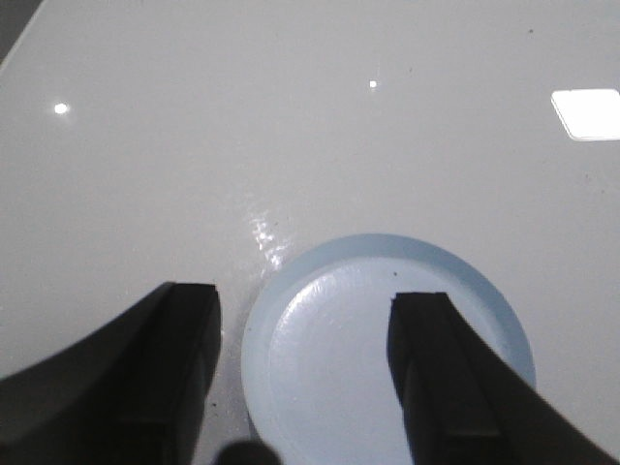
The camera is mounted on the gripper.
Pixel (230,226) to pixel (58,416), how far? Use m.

0.332 m

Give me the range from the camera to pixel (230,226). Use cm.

39.5 cm

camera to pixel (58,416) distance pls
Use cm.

6.5 cm

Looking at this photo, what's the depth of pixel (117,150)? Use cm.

45.5 cm

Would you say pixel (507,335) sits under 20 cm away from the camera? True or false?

False

